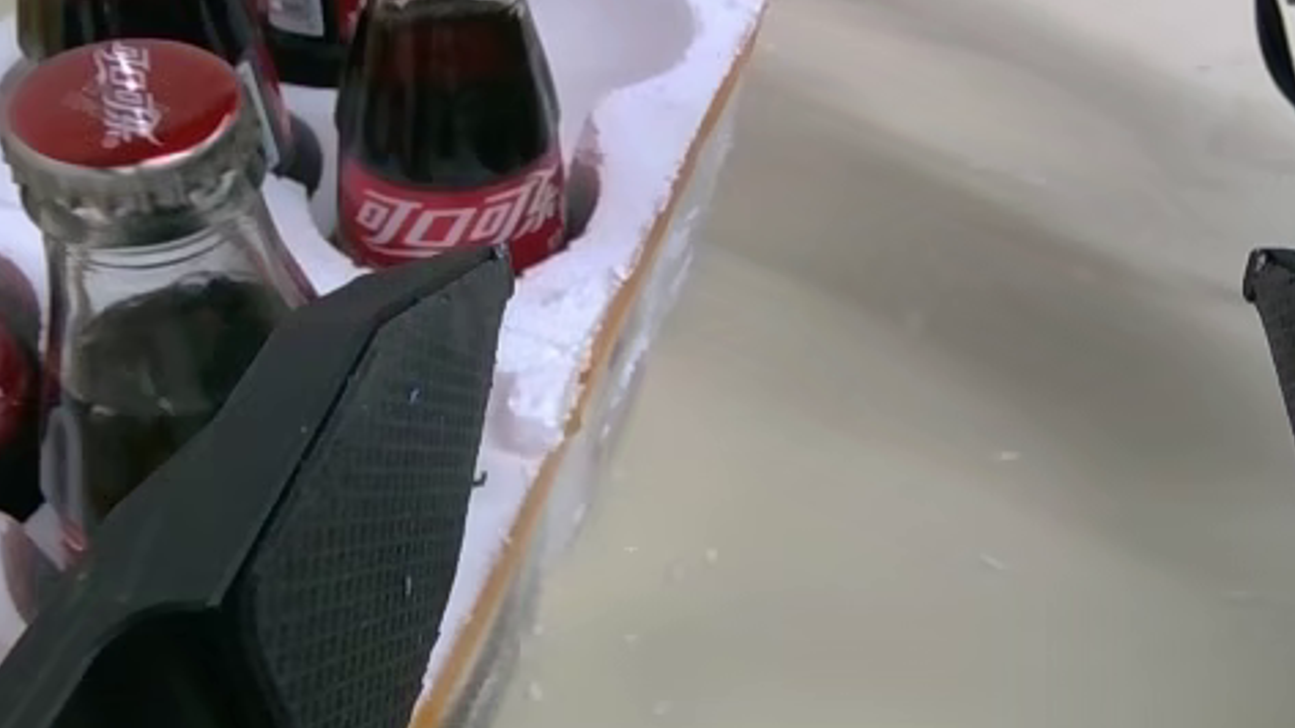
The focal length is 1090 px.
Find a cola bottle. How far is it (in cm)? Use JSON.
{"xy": [450, 162], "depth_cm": 22.9}
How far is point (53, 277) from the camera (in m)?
0.14
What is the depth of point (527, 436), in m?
0.20
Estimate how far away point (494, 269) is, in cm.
9.9
